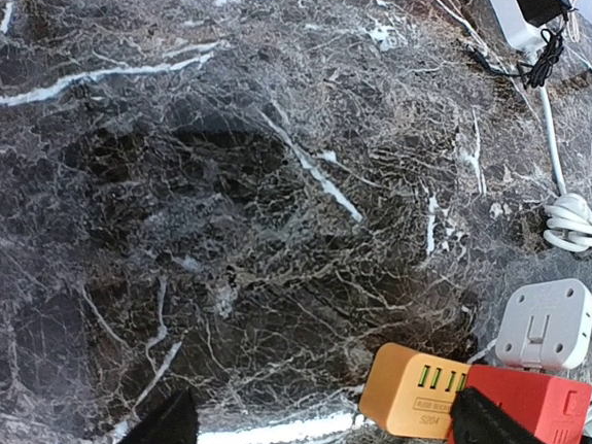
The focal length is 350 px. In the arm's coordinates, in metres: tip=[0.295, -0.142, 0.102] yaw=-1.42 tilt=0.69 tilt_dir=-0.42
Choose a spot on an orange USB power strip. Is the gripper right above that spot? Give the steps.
Orange USB power strip: at (410, 388)
Spot straight below the gripper: (258, 352)
Error right in the image ≈ 0.074 m
Error up in the image ≈ -0.022 m
Image right, in the arm's axes = (cos(yaw), sin(yaw)) = (cos(-1.42), sin(-1.42)) = (0.150, -0.989)
Image up, in the arm's axes = (-sin(yaw), cos(yaw)) = (0.989, 0.150)
Move = error right × image right + error up × image up = 0.074 × (0.150, -0.989) + (-0.022) × (0.989, 0.150) = (-0.011, -0.076) m
Goal = tip + move = (0.295, -0.142) + (-0.011, -0.076) = (0.284, -0.218) m
Length of the move = √((-0.011)² + (-0.076)²) = 0.077 m
Lined up (within 0.02 m)? 0.077 ≥ 0.02, so no
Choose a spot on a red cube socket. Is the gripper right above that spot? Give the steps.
Red cube socket: at (548, 404)
Spot straight below the gripper: (258, 352)
Error right in the image ≈ 0.119 m
Error up in the image ≈ -0.030 m
Image right, in the arm's axes = (cos(yaw), sin(yaw)) = (cos(-1.42), sin(-1.42)) = (0.150, -0.989)
Image up, in the arm's axes = (-sin(yaw), cos(yaw)) = (0.989, 0.150)
Move = error right × image right + error up × image up = 0.119 × (0.150, -0.989) + (-0.030) × (0.989, 0.150) = (-0.012, -0.122) m
Goal = tip + move = (0.295, -0.142) + (-0.012, -0.122) = (0.283, -0.264) m
Length of the move = √((-0.012)² + (-0.122)²) = 0.123 m
Lined up (within 0.02 m)? 0.123 ≥ 0.02, so no
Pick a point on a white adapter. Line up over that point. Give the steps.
White adapter: at (546, 331)
Spot straight below the gripper: (258, 352)
Error right in the image ≈ 0.156 m
Error up in the image ≈ 0.000 m
Image right, in the arm's axes = (cos(yaw), sin(yaw)) = (cos(-1.42), sin(-1.42)) = (0.150, -0.989)
Image up, in the arm's axes = (-sin(yaw), cos(yaw)) = (0.989, 0.150)
Move = error right × image right + error up × image up = 0.156 × (0.150, -0.989) + 0.000 × (0.989, 0.150) = (0.023, -0.154) m
Goal = tip + move = (0.295, -0.142) + (0.023, -0.154) = (0.318, -0.296) m
Length of the move = √(0.023² + (-0.154)²) = 0.156 m
Lined up to begin with (within 0.02 m)? 0.156 ≥ 0.02, so no
